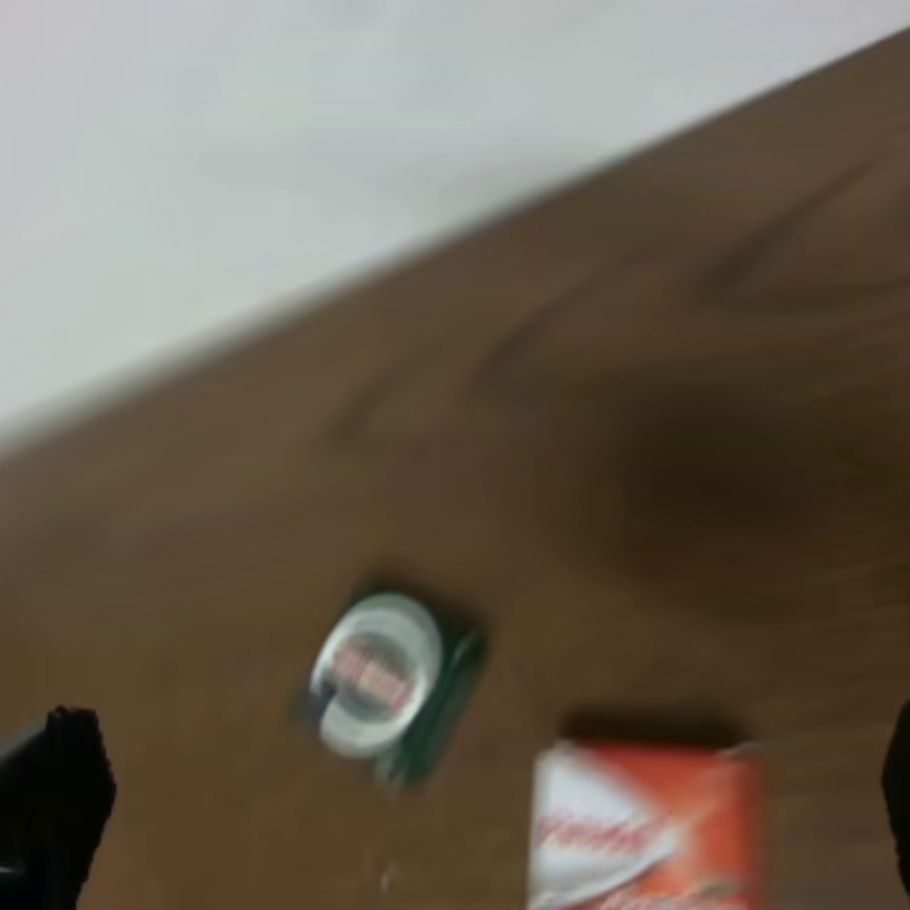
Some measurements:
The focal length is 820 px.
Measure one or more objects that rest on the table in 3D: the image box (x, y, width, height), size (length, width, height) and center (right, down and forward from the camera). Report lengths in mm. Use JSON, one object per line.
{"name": "small green box", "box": [306, 584, 182, 202], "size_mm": [72, 62, 26], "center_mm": [-24, 97, 351]}

